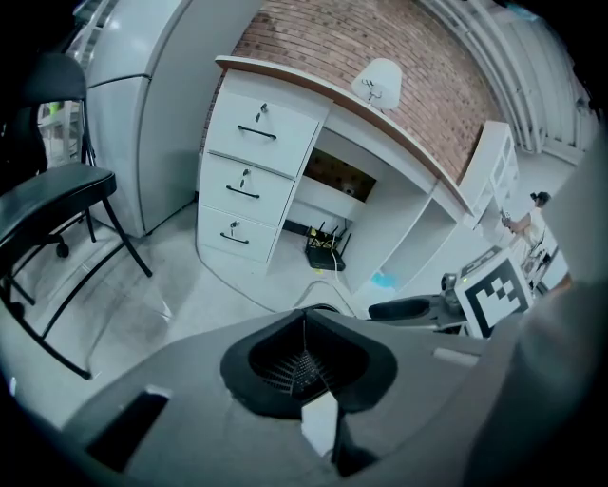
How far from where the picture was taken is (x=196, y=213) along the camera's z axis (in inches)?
32.02

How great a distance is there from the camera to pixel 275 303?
0.572 m

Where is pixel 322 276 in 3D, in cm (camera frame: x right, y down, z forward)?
(11.2, 21.7, 83.6)

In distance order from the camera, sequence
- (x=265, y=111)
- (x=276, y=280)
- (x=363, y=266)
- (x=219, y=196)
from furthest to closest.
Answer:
(x=363, y=266), (x=276, y=280), (x=219, y=196), (x=265, y=111)

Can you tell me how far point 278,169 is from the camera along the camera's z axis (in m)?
0.404

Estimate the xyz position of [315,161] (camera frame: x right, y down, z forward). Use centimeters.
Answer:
(8.1, -52.5, 88.3)

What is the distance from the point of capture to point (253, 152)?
1.207 feet

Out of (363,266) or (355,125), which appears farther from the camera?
(363,266)

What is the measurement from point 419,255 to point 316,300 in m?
0.677

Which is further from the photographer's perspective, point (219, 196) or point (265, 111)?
point (219, 196)

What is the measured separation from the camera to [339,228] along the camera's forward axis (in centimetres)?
109.0

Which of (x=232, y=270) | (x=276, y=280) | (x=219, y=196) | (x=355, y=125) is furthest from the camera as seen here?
(x=276, y=280)

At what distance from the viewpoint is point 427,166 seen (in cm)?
40.4

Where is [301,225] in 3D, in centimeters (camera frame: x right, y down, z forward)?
(-1.6, -10.9, 108.8)

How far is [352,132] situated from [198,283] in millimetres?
777

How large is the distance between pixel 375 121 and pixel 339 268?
81.2 centimetres

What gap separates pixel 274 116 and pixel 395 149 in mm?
396

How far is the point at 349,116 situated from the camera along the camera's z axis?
331mm

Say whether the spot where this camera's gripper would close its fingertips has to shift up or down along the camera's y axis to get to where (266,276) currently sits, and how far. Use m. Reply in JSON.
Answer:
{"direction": "down", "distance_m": 0.123}

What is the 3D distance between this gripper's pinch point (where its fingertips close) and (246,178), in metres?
0.437

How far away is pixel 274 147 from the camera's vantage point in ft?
1.200

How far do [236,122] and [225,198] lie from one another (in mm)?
243

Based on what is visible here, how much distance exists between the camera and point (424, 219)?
741mm

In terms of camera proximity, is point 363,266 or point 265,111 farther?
point 363,266

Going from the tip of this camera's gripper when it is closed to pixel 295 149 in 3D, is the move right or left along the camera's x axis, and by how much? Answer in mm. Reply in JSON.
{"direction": "left", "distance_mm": 30}

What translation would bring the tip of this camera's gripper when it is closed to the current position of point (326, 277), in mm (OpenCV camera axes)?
(128, 171, 732)

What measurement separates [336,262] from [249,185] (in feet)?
2.340
